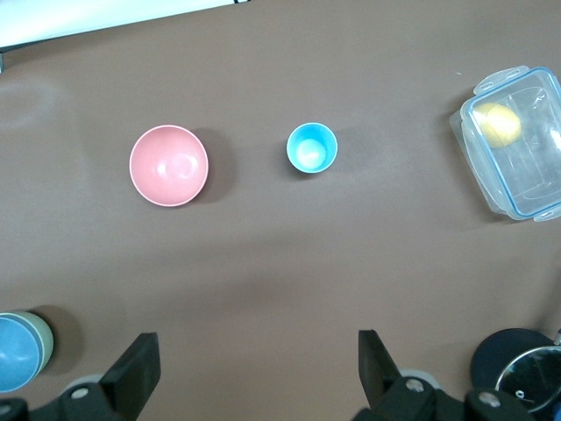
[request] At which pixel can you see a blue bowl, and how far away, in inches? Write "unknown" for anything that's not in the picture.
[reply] [16, 351], 24.2 in
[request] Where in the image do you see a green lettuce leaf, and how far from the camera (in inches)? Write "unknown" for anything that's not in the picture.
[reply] unknown
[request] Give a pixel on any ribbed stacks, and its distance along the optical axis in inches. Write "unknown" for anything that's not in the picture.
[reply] unknown
